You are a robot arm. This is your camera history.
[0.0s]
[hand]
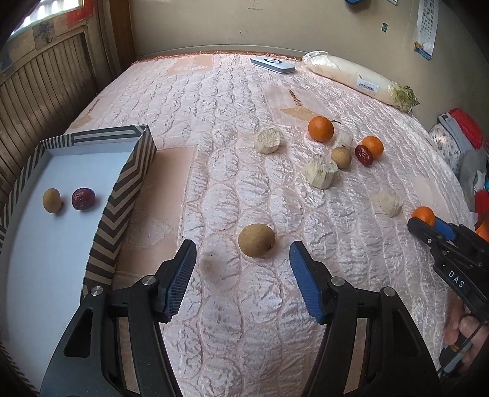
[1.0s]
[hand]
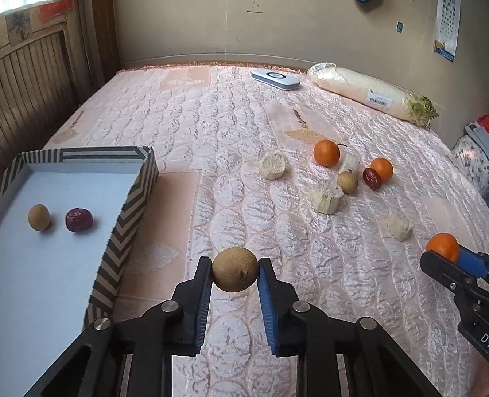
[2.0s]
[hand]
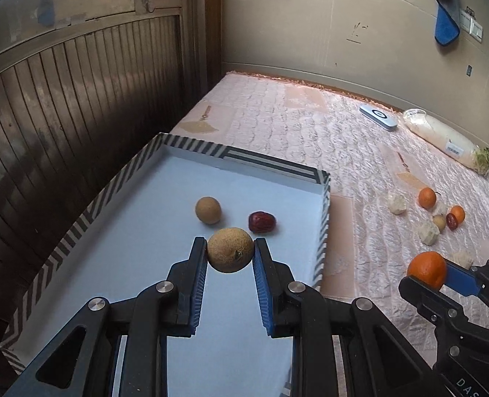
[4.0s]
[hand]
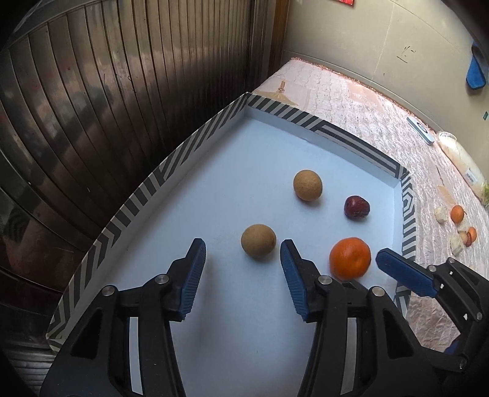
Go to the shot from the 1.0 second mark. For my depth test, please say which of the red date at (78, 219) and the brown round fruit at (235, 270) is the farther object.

The more distant is the red date.

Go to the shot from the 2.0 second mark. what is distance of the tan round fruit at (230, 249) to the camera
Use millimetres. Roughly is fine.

Maybe 108 millimeters.

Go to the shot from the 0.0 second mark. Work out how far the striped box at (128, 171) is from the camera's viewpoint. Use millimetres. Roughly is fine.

Looks like 133 millimeters.

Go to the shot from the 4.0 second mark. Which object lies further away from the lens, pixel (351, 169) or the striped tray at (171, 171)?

Pixel (351, 169) is farther.

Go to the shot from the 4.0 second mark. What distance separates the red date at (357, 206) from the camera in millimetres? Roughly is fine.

About 147 millimeters from the camera.

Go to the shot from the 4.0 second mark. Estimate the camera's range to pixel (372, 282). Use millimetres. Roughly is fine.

Looks like 126 millimeters.

